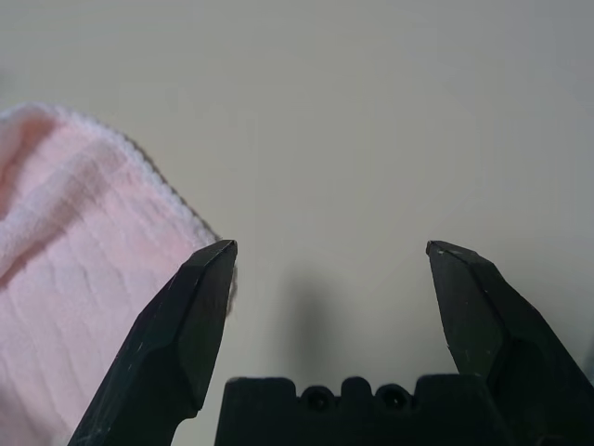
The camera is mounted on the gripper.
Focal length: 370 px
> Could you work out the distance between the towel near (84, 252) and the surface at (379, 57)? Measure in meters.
0.210m
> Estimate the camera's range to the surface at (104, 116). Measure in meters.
0.240m
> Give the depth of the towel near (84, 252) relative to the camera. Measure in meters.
0.195m
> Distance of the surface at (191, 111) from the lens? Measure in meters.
0.232m
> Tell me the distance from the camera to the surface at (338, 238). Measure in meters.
0.180m
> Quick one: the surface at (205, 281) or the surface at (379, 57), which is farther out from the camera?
the surface at (379, 57)
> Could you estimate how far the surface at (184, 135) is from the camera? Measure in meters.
0.224m
